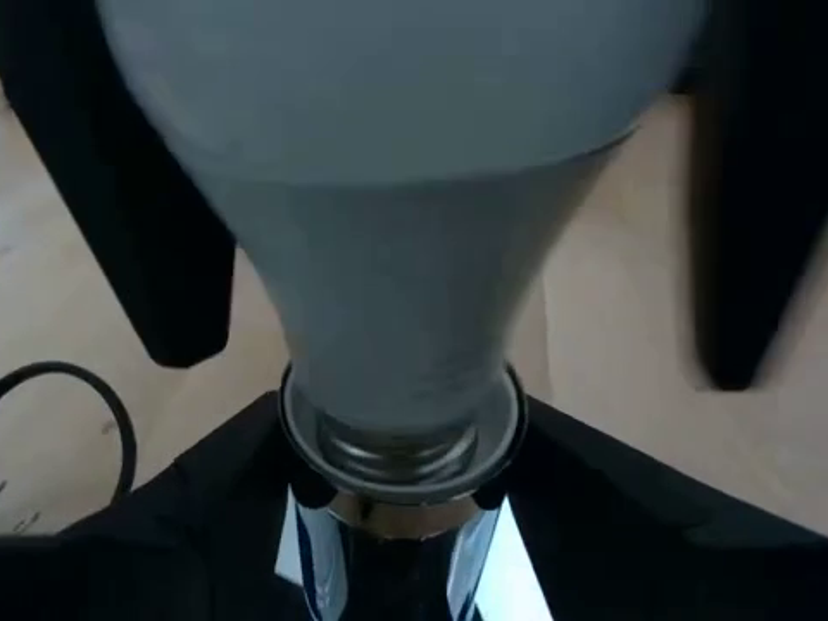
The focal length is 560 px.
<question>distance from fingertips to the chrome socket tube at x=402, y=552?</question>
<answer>roughly 2.9 cm</answer>
